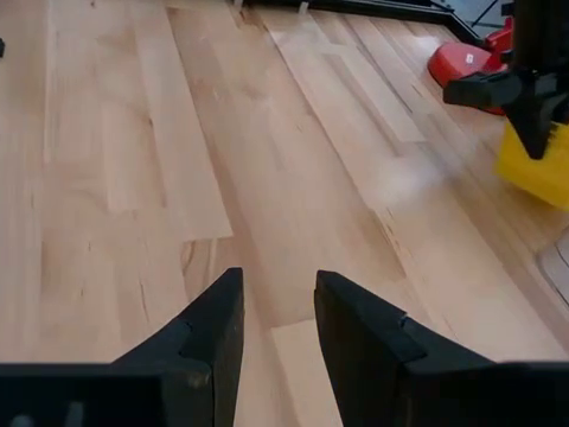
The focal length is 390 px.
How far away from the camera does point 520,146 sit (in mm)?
427

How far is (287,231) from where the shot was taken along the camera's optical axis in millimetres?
325

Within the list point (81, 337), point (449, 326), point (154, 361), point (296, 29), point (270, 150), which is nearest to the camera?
point (154, 361)

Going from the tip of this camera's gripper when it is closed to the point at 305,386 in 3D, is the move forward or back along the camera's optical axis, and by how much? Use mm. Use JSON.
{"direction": "forward", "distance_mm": 141}

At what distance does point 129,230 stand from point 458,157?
15.19 inches

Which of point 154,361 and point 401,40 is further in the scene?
point 401,40

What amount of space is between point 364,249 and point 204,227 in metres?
0.139

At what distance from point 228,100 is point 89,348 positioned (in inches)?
11.23

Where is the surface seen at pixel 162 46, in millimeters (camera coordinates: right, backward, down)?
(-143, -440, -195)

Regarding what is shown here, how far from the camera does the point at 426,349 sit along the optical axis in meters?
0.064

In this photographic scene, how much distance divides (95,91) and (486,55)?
58.3cm

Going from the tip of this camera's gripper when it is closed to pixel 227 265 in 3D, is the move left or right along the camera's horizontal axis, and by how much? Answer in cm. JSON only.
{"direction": "left", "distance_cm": 4.4}

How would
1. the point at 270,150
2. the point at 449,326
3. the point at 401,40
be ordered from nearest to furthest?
the point at 449,326 → the point at 270,150 → the point at 401,40

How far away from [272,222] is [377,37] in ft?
1.457

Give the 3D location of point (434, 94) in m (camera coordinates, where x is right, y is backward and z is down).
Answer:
(0.209, -0.561, -0.167)

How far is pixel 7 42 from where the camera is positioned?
1.208ft

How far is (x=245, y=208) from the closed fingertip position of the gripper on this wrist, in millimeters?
223

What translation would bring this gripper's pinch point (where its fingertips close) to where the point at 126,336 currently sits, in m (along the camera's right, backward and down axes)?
(-0.100, -0.123, 0.058)

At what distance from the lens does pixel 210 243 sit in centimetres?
29.5

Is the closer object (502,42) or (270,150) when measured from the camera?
(270,150)

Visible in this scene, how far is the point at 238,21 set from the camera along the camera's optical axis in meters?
0.527

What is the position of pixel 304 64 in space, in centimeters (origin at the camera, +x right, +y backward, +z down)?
(2.4, -50.6, -19.3)

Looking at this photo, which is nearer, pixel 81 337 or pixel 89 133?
pixel 81 337

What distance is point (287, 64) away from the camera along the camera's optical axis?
1.621 feet

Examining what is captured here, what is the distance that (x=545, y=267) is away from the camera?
0.391m

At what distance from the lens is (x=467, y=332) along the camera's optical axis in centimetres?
32.0

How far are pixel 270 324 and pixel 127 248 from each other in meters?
0.116
